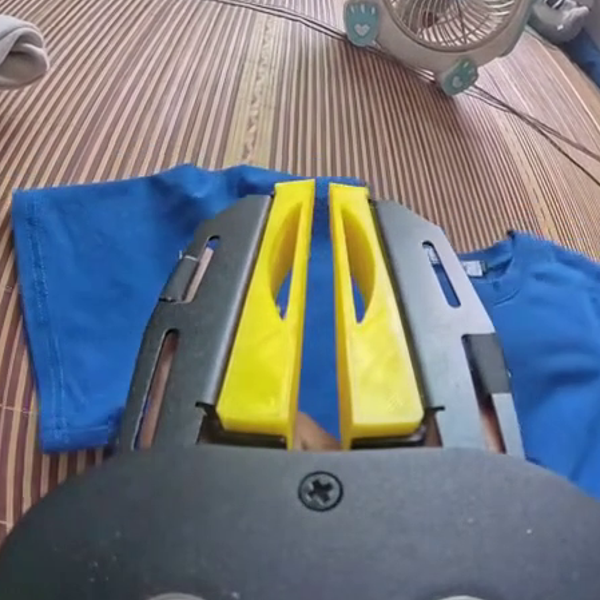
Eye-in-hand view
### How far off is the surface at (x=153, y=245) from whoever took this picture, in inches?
around 11.0 in

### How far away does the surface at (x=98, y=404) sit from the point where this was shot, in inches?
around 9.0 in

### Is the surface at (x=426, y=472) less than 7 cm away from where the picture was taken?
yep

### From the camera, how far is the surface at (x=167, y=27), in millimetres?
around 379 mm

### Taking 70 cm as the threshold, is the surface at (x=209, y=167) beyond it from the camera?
nope

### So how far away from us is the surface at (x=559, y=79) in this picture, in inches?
around 35.3 in

